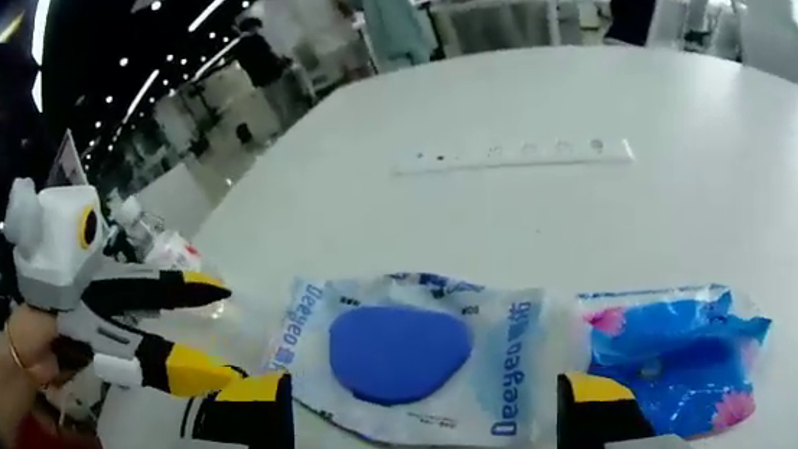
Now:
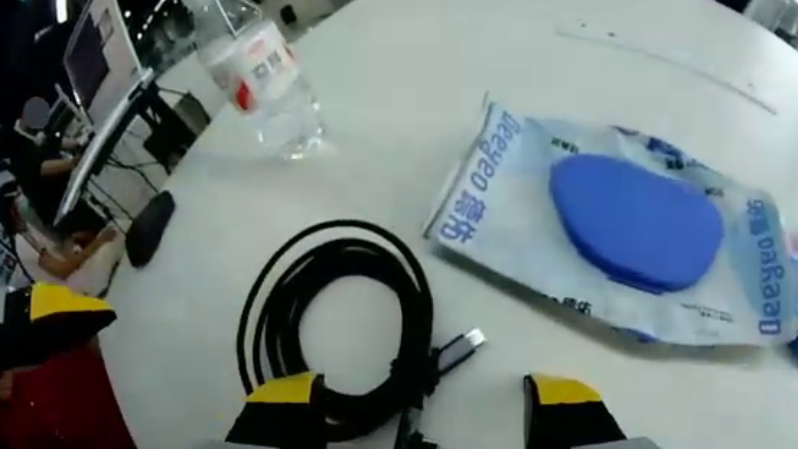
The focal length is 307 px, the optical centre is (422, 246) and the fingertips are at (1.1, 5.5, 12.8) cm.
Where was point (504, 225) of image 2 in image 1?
[302, 366]
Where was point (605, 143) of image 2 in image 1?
[379, 292]
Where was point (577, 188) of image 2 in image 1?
[345, 338]
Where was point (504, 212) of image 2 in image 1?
[304, 357]
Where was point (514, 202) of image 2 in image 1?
[310, 350]
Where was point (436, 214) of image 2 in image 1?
[265, 363]
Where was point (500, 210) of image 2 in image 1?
[302, 355]
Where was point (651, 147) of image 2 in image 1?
[423, 282]
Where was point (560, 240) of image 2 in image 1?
[330, 374]
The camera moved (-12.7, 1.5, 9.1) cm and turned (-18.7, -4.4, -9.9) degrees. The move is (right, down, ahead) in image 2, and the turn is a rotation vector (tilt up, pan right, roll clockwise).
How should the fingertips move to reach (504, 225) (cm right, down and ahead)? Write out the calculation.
Same point in image 1: (302, 366)
Lens distortion: too large to triangulate
Depth by eye ≈ 14.8 cm
Right of the camera = (x − centre x) × depth / focal length = (504 − 422) × 14.8 / 307 = 4.0 cm
Down from the camera = (y − centre y) × depth / focal length = (225 − 246) × 14.8 / 307 = -1.0 cm
From the fingertips = (right, down, depth) − fingertips = (4.0, -1.0, 14.8) − (1.1, 5.5, 12.8) = (2.9, -6.5, 2.0) cm
Is that point where the fingertips would close? no
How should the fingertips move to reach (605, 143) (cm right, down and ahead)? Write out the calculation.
Same point in image 1: (379, 292)
Lens distortion: too large to triangulate
Depth by eye ≈ 15.4 cm
Right of the camera ≈ 11.1 cm
Down from the camera ≈ -6.2 cm
From the fingertips = (right, down, depth) − fingertips = (11.1, -6.2, 15.4) − (1.1, 5.5, 12.8) = (10.0, -11.7, 2.6) cm
Is that point where the fingertips would close? no
